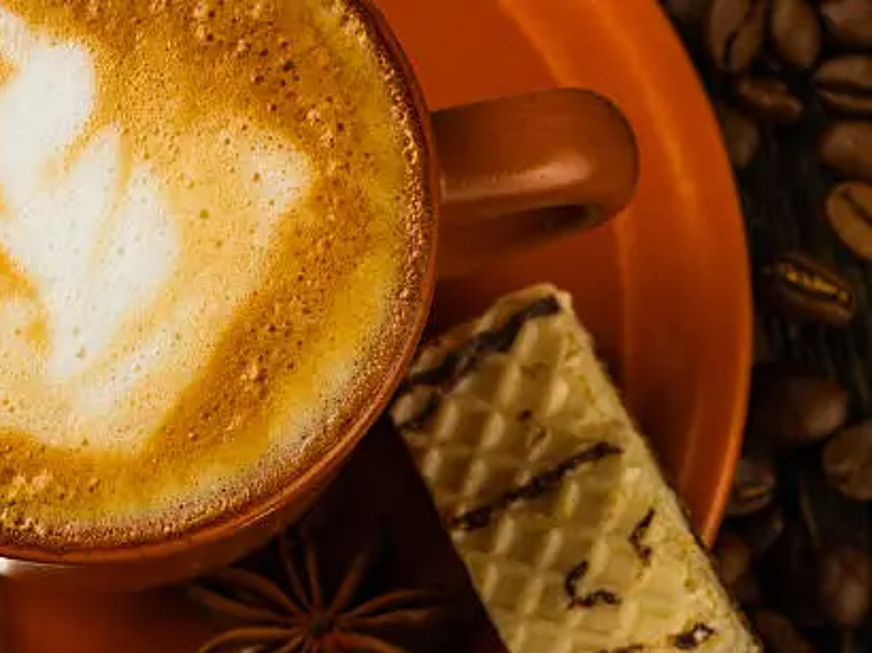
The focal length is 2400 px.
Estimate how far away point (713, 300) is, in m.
0.253
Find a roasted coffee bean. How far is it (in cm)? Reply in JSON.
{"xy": [807, 290], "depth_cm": 28.6}
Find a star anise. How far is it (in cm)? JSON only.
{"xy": [307, 649], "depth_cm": 26.5}
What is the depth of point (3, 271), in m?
0.213
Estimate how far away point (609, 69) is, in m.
0.256
